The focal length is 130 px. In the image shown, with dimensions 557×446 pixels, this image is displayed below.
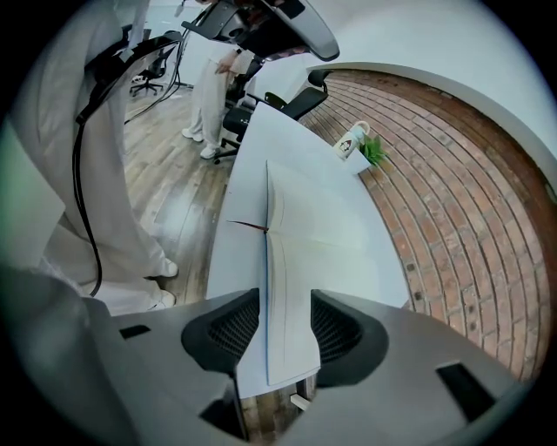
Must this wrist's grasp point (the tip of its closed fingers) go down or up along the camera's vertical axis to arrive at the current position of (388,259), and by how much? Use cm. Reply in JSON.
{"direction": "down", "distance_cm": 6.1}

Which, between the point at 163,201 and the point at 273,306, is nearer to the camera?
the point at 273,306

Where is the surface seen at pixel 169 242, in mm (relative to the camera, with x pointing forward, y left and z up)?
(644, 648, -106)

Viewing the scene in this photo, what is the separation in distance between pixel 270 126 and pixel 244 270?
0.417 m

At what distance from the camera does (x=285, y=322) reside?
0.117 m

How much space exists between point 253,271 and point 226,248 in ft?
0.116

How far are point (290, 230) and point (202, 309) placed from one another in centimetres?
13.5

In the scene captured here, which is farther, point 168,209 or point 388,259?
point 168,209

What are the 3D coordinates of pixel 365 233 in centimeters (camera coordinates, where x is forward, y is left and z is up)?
(33.5, -24.4, -2.4)

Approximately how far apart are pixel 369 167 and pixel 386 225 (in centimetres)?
33.7

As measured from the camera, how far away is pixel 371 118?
61.8 centimetres

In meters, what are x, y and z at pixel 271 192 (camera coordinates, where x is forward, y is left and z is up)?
(0.196, 0.013, 0.049)

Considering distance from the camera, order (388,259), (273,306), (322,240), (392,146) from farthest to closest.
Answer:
1. (392,146)
2. (388,259)
3. (322,240)
4. (273,306)

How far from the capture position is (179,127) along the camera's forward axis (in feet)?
3.773

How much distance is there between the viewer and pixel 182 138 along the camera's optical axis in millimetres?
1094

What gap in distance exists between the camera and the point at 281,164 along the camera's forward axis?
0.861ft

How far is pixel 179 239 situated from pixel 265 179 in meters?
0.767

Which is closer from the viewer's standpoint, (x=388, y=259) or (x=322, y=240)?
(x=322, y=240)

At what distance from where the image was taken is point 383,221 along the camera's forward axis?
0.505m

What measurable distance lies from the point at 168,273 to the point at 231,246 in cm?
65.0

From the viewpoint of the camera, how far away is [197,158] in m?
1.074

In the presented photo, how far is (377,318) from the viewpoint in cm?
4.7

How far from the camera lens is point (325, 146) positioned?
1.892 ft

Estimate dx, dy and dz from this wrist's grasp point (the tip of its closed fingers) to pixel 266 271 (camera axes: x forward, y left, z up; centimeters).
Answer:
(2.7, 0.6, 0.4)

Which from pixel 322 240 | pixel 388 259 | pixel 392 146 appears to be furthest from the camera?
pixel 392 146

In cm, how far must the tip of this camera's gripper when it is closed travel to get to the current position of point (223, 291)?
4.4

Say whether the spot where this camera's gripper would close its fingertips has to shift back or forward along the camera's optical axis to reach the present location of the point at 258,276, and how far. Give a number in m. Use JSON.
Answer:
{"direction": "forward", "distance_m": 0.022}
